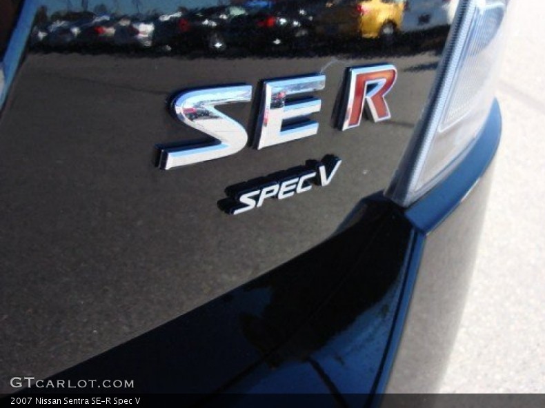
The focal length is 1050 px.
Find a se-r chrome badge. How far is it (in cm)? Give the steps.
Location: (274, 111)
Opposite edges: (160, 147), (394, 83)
Apparent span = sqrt((394 - 160)^2 + (147 - 83)^2) = 243 px
True span: about 15.0 cm
Depth = focal length * true span / apparent span = 1050 * 15.0 / 243 = 64.8 cm
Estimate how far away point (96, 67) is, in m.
0.584
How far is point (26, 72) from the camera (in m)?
0.563
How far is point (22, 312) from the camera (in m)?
0.617
